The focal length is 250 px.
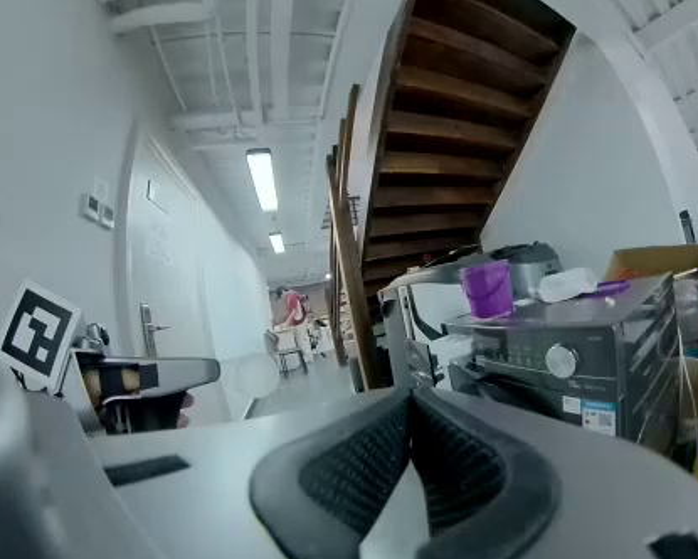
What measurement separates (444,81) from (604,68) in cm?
112.6

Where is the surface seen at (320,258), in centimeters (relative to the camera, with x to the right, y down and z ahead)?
(-52.1, -37.6, 467.7)

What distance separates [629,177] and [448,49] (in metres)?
1.368

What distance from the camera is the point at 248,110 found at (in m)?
1.582

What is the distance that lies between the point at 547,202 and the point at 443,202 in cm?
83.8

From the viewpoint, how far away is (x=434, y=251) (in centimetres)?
233.9

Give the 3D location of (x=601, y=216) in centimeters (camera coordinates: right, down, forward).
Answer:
(161.0, -40.8, 109.3)

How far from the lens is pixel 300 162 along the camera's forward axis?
2668 millimetres

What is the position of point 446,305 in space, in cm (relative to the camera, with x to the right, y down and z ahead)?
(42.6, 12.1, 106.1)

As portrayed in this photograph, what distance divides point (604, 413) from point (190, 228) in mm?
2653

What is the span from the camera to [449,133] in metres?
1.445

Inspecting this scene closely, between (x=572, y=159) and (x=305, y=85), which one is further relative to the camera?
(x=305, y=85)

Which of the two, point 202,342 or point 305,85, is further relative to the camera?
point 202,342

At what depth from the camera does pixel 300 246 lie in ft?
16.260

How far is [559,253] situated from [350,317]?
1.776 m

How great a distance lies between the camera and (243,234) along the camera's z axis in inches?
153.79

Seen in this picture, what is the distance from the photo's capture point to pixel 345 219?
87.70 inches

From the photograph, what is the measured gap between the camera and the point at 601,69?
0.791 metres

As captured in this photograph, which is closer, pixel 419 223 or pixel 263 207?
pixel 419 223

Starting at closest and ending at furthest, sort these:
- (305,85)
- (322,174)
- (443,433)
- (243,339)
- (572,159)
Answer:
1. (443,433)
2. (572,159)
3. (305,85)
4. (322,174)
5. (243,339)

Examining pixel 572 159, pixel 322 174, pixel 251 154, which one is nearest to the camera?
pixel 572 159

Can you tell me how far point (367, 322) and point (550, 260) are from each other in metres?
1.509

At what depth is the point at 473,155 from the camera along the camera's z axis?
170.5 cm
